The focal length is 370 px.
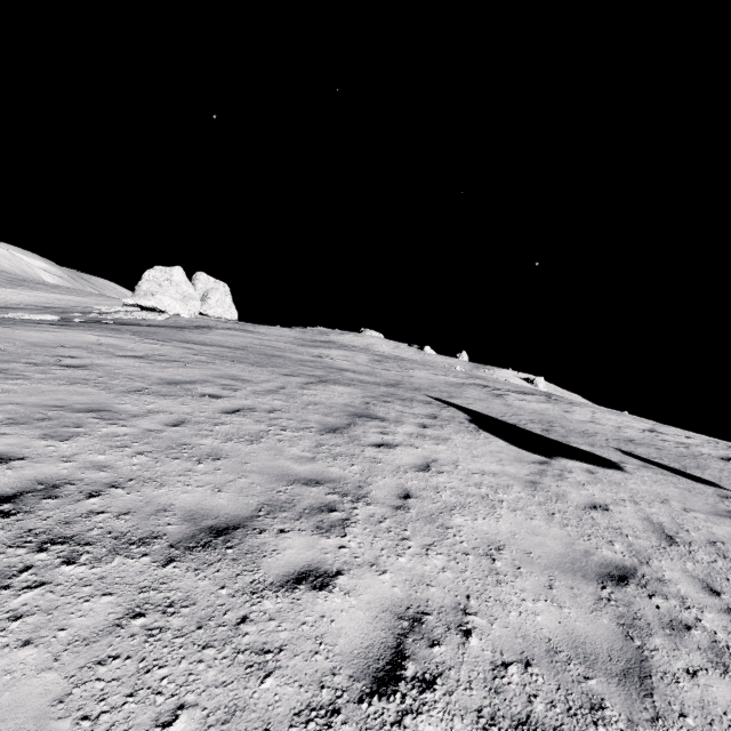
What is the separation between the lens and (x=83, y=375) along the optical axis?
799cm

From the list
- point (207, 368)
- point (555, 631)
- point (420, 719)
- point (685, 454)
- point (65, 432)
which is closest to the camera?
point (420, 719)

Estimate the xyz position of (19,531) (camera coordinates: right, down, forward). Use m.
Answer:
(-3.18, 1.53, 3.36)

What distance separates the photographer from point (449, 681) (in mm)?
2807

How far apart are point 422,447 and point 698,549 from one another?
4.79 metres

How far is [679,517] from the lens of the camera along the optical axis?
711 cm

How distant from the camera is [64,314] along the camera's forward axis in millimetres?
29016

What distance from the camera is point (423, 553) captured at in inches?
169

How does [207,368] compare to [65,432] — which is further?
[207,368]

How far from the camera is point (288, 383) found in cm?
1123

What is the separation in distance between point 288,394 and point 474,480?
536 cm

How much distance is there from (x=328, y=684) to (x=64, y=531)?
2825mm

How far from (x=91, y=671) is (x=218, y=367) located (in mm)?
9610

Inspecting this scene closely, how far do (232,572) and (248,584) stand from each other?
0.21 meters

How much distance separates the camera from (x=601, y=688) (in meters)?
3.02

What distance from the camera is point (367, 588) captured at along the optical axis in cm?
356

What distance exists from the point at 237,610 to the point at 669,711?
3.60 meters

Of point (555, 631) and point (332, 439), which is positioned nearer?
point (555, 631)

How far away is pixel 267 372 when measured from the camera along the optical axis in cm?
1200

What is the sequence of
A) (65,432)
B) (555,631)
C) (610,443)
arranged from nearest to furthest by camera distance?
(555,631) < (65,432) < (610,443)

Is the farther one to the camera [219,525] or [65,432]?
[65,432]

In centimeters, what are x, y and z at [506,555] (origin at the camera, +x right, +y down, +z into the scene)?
(177, 239, 459)

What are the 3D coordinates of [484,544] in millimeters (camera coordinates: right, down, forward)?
(1549, 2319, 4742)
